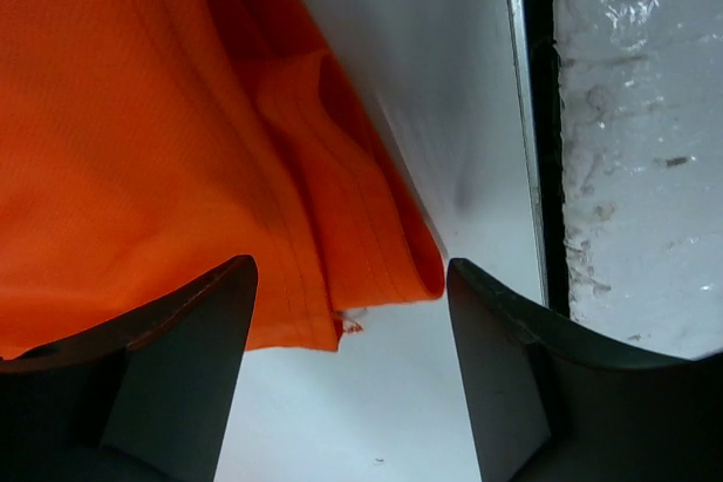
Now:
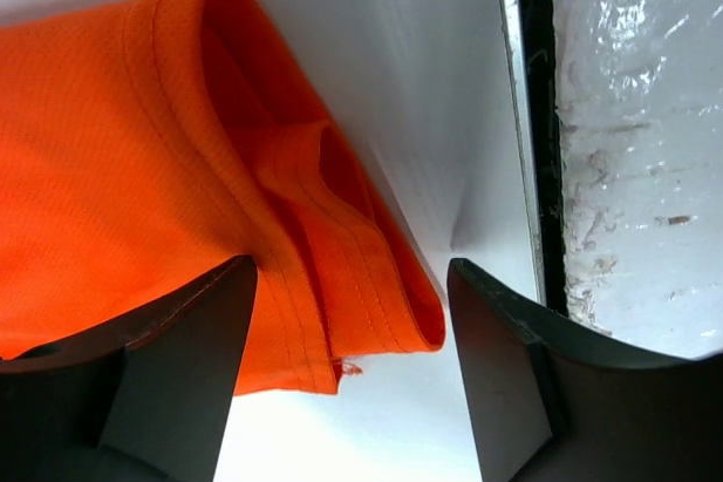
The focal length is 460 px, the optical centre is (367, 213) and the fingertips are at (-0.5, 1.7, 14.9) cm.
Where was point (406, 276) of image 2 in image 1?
[405, 220]
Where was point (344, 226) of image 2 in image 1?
[344, 163]
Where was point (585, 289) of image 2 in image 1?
[584, 239]
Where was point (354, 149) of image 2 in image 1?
[352, 83]
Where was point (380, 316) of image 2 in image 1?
[379, 263]
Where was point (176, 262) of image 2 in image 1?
[178, 207]
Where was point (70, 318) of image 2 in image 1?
[74, 272]
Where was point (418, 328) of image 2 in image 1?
[418, 275]
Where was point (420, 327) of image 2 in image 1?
[419, 274]
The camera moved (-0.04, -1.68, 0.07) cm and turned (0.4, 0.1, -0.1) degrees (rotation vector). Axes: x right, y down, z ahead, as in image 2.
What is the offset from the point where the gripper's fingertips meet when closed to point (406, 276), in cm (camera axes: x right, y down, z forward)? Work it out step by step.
Match in image 1: (405, 220)
Lens distortion: small
Corrected for the turn = (405, 220) rotated by (-0.4, -0.1, 0.1) degrees = (404, 223)
Disparity in y = 223 - 276 = -53 px
Pixels from centre = 223 - 213 = 10 px
Depth = (focal length * move down - pixels from centre * move ahead) / disparity = (460 * (-1.68) - 10 * 0.07) / (-53) = (-772.8 - 0.7) / (-53) = -773.5 / (-53) = 14.6 cm
Right of the camera = (x - centre x) * depth / focal length = (406 - 367) * 14.6 / 460 = 1.2 cm
Down from the camera = (y - centre y) * depth / focal length = (276 - 213) * 14.6 / 460 = 2.0 cm
From the fingertips = (right, down, depth) - fingertips = (1.2, 2.0, 14.6) - (-0.5, 1.7, 14.9) = (1.7, 0.3, -0.3) cm
Between the fingers? yes
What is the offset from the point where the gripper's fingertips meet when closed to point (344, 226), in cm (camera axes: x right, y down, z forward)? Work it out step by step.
Match in image 1: (344, 163)
Lens distortion: small
Corrected for the turn = (344, 163) rotated by (-0.4, -0.1, 0.1) degrees = (343, 166)
Disparity in y = 166 - 226 = -60 px
Pixels from centre = 166 - 213 = -47 px
Depth = (focal length * move down - pixels from centre * move ahead) / disparity = (460 * (-1.68) - (-47) * 0.07) / (-60) = (-772.8 - (-3.29)) / (-60) = -769.51 / (-60) = 12.8 cm
Right of the camera = (x - centre x) * depth / focal length = (344 - 367) * 12.8 / 460 = -0.6 cm
Down from the camera = (y - centre y) * depth / focal length = (226 - 213) * 12.8 / 460 = 0.4 cm
From the fingertips = (right, down, depth) - fingertips = (-0.6, 0.4, 12.8) - (-0.5, 1.7, 14.9) = (-0.1, -1.3, -2.1) cm
Between the fingers? no
